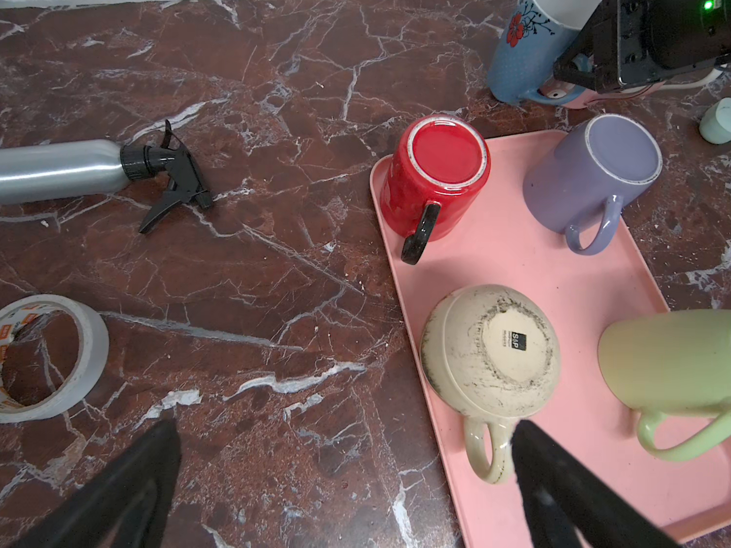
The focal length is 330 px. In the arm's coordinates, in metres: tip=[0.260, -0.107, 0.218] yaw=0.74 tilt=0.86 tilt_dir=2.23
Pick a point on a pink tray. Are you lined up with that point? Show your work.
Pink tray: at (557, 277)
Going straight down, the gripper lands at: (325, 414)
Gap right in the image ≈ 0.242 m
Gap up in the image ≈ 0.120 m
Image right, in the arm's axes = (cos(yaw), sin(yaw)) = (cos(0.74), sin(0.74)) = (0.738, 0.674)
Image up, in the arm's axes = (-sin(yaw), cos(yaw)) = (-0.674, 0.738)
Move = gap right × image right + gap up × image up = 0.242 × (0.738, 0.674) + 0.120 × (-0.674, 0.738) = (0.098, 0.252) m
Goal = tip + move = (0.260, -0.107) + (0.098, 0.252) = (0.358, 0.145) m
Distance to move = √(0.098² + 0.252²) = 0.270 m
Lined up (within 0.02 m)? 0.270 ≥ 0.02, so no
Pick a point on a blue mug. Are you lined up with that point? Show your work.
Blue mug: at (527, 49)
Going straight down, the gripper lands at: (325, 414)
Gap right in the image ≈ 0.203 m
Gap up in the image ≈ 0.324 m
Image right, in the arm's axes = (cos(yaw), sin(yaw)) = (cos(0.74), sin(0.74)) = (0.738, 0.674)
Image up, in the arm's axes = (-sin(yaw), cos(yaw)) = (-0.674, 0.738)
Move = gap right × image right + gap up × image up = 0.203 × (0.738, 0.674) + 0.324 × (-0.674, 0.738) = (-0.069, 0.376) m
Goal = tip + move = (0.260, -0.107) + (-0.069, 0.376) = (0.191, 0.269) m
Distance to move = √((-0.069)² + 0.376²) = 0.382 m
Lined up (within 0.02 m)? 0.382 ≥ 0.02, so no
